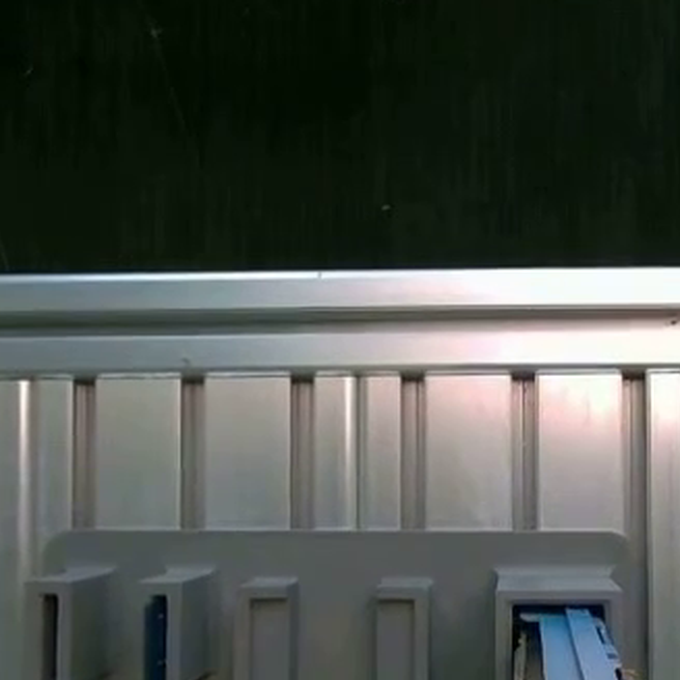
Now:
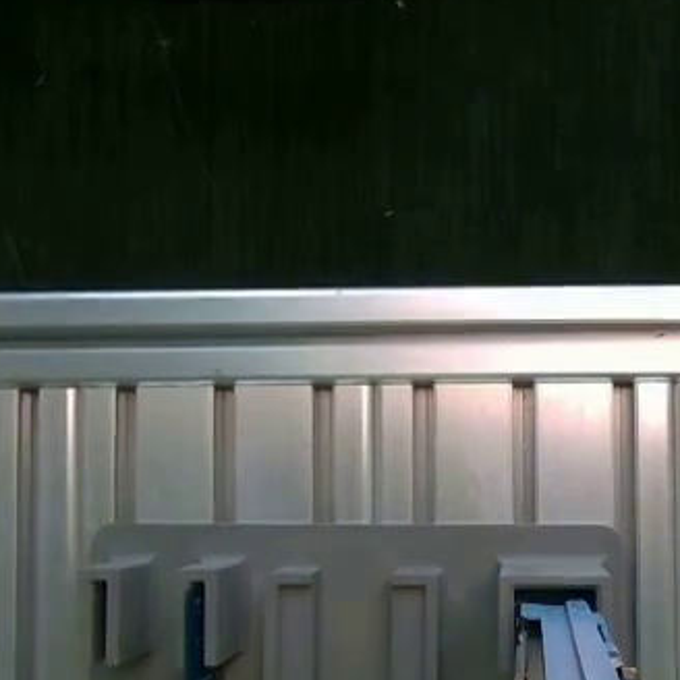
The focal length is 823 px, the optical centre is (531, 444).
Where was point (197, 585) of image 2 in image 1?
[159, 599]
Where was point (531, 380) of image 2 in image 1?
[532, 372]
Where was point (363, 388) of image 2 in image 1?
[347, 381]
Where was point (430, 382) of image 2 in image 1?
[420, 374]
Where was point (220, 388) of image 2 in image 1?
[189, 381]
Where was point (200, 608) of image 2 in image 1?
[162, 624]
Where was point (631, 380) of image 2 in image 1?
[642, 372]
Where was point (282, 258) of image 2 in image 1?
[276, 254]
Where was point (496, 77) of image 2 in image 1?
[496, 69]
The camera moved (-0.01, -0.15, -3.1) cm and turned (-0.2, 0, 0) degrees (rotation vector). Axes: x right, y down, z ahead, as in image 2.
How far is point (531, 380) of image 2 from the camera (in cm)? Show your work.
Same point in image 1: (532, 372)
Lens distortion: small
With the camera's turn undone = (532, 372) rotated by (0.2, 0, 0) degrees = (532, 369)
Disparity in y = 369 - 380 = -11 px
Pixels from centre = 369 - 444 = -75 px
Depth = (focal length * move down - pixels from centre * move ahead) / disparity = (823 * (-0.15) - (-75) * (-3.1)) / (-11) = (-123.45 - 232.5) / (-11) = -355.95 / (-11) = 32.4 cm
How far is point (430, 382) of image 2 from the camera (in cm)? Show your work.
Same point in image 1: (420, 374)
Lens distortion: small
With the camera's turn undone = (420, 374) rotated by (0.2, 0, 0) degrees = (420, 371)
Disparity in y = 371 - 382 = -11 px
Pixels from centre = 371 - 444 = -73 px
Depth = (focal length * move down - pixels from centre * move ahead) / disparity = (823 * (-0.15) - (-73) * (-3.1)) / (-11) = (-123.45 - 226.3) / (-11) = -349.75 / (-11) = 31.8 cm
